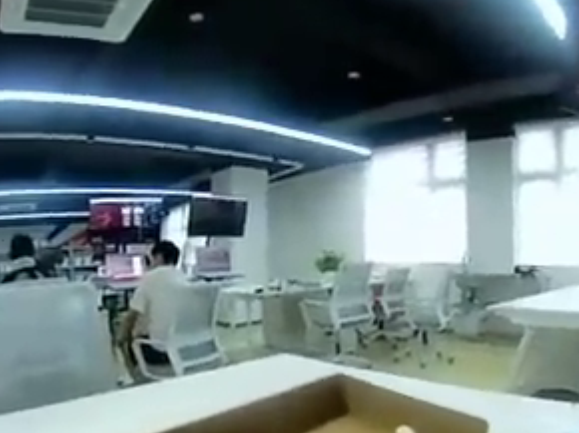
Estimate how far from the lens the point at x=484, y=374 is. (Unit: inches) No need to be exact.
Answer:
113 in.
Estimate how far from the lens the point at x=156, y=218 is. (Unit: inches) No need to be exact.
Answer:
130 in.
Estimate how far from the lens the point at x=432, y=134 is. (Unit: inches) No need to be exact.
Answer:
198 in.
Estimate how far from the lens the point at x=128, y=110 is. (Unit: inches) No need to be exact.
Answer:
159 in.
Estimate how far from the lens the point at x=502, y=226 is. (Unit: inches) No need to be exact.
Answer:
166 in.
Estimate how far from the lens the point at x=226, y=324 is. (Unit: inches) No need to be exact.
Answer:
184 in.
